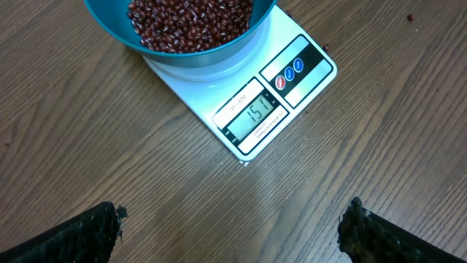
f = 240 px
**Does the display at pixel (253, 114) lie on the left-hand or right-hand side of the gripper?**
It's right for the display at pixel (253, 114).

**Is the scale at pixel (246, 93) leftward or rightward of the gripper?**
Right for the scale at pixel (246, 93).

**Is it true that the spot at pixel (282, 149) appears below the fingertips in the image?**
No.

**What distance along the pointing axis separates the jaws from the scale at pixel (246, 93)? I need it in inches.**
Estimated 6.9 in.

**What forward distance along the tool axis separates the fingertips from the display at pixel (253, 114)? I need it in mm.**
166 mm forward.

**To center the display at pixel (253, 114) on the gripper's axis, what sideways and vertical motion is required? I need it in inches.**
It's 0.8 in right and 0.9 in down in the gripper's frame.

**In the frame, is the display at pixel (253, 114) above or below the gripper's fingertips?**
The display at pixel (253, 114) appears above the gripper's fingertips in the frame.

